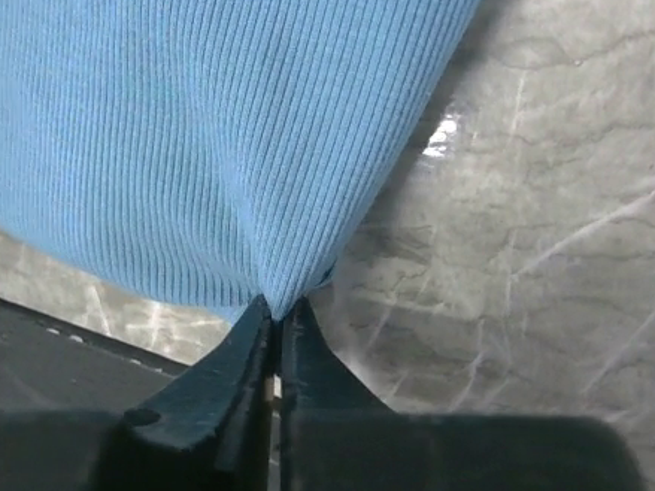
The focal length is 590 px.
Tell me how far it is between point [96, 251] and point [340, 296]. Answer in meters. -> About 0.064 meters, straight-line.
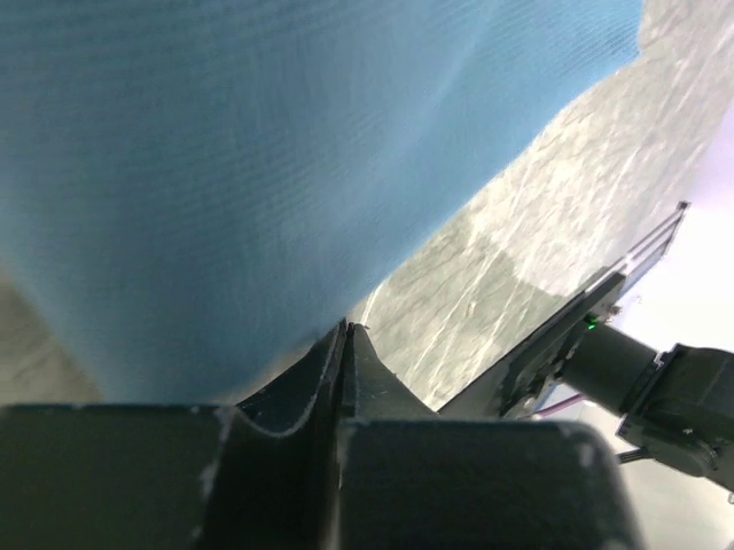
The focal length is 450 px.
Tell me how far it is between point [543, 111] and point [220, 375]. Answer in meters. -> About 0.154 meters, straight-line.
